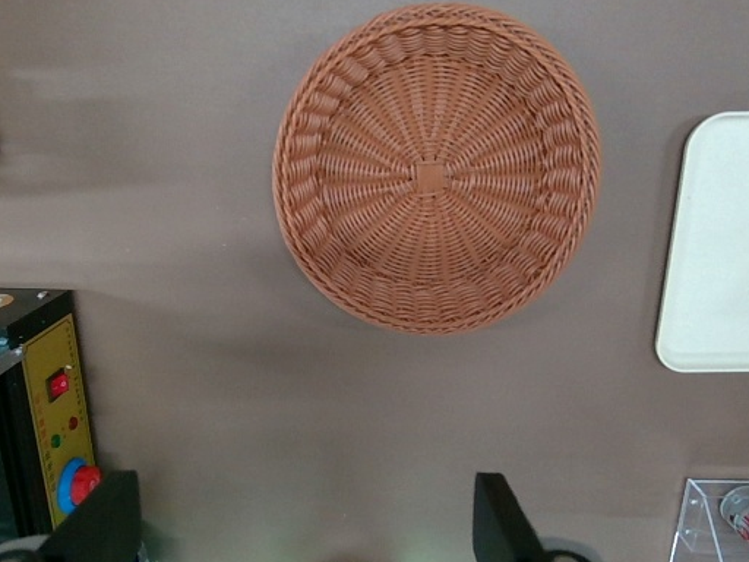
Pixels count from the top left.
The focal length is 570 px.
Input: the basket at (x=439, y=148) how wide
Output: 288 millimetres.
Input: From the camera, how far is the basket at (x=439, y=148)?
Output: 541 millimetres.
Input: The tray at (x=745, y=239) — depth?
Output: 569 millimetres.
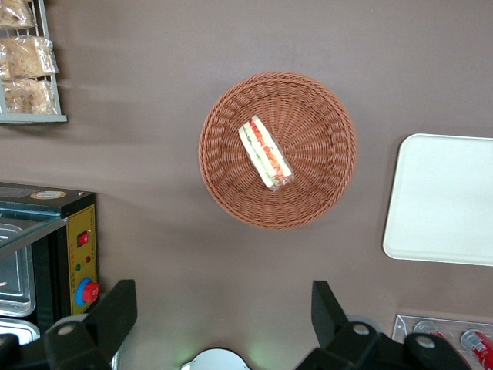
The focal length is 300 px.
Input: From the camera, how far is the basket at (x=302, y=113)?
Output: 575 millimetres.
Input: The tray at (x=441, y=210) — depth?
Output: 616 millimetres.
